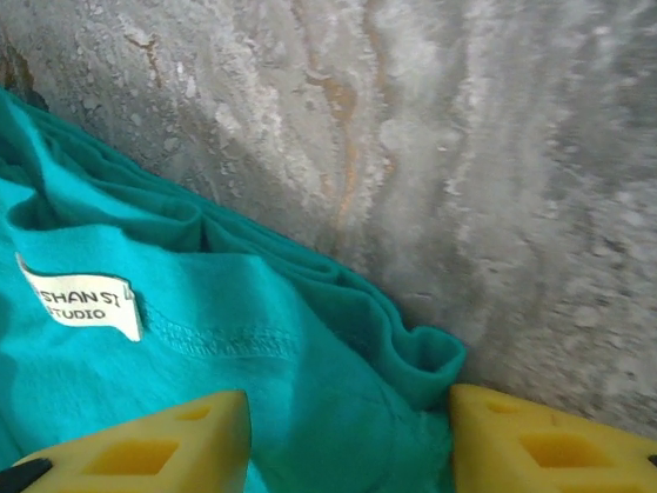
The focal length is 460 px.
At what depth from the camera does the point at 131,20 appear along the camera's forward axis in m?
0.130

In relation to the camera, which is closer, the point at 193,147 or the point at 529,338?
the point at 529,338

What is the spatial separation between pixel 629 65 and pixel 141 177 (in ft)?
0.377

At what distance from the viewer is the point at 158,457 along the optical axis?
2.91 inches

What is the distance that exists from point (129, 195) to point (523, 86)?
0.091 m

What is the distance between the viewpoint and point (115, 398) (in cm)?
12.0

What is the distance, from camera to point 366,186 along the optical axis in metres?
0.100

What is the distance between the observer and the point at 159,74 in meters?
0.127

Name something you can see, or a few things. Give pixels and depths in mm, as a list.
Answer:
- white tag [80,298]: 113 mm

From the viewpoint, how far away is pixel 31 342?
0.140 metres

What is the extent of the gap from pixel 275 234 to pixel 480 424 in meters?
0.062

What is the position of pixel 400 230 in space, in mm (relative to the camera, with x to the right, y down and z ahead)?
(15, -4, 97)

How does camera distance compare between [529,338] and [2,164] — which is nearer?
[529,338]

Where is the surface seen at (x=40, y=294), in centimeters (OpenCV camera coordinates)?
(-7.2, 1.2, 11.7)

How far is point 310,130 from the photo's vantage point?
0.105 metres

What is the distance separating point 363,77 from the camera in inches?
3.78

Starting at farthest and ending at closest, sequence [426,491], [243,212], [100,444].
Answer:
[243,212] > [426,491] > [100,444]

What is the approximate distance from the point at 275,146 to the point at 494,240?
5.5 cm
